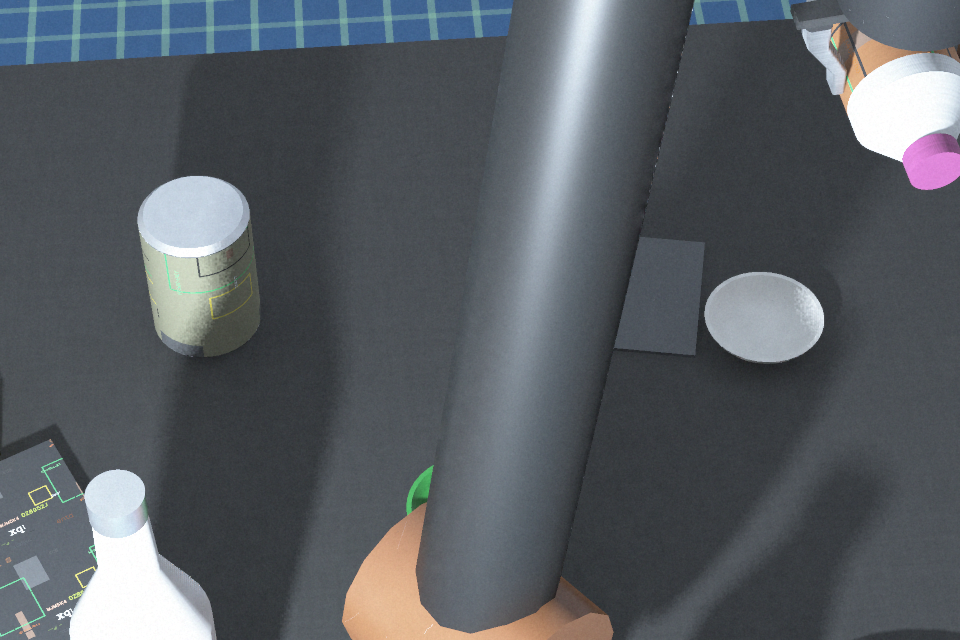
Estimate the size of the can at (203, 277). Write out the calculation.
Physical size ≈ 12.5 cm
Edge pixels: (187, 177), (216, 355)
Size in pixels = √((216 − 187)² + (355 − 177)²) = 180 px
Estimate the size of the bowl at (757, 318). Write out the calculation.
Physical size ≈ 8.1 cm
Edge pixels: (705, 318), (823, 318)
Size in pixels = 823 − 705 = 118 px
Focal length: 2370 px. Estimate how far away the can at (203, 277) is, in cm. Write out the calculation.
Distance from the camera = focal length × physical size / size in pixels = 2370 × 12.5 / 180 = 164.6 cm
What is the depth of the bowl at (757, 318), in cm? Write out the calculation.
Distance from the camera = focal length × physical size / size in pixels = 2370 × 8.1 / 118 = 162.7 cm
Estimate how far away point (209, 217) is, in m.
1.563
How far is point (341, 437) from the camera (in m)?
1.582
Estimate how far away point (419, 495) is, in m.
1.462
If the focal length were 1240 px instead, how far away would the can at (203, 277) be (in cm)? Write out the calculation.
Distance from the camera = focal length × physical size / size in pixels = 1240 × 12.5 / 180 = 86.1 cm
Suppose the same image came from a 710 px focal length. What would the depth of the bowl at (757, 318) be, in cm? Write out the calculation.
Distance from the camera = focal length × physical size / size in pixels = 710 × 8.1 / 118 = 48.7 cm
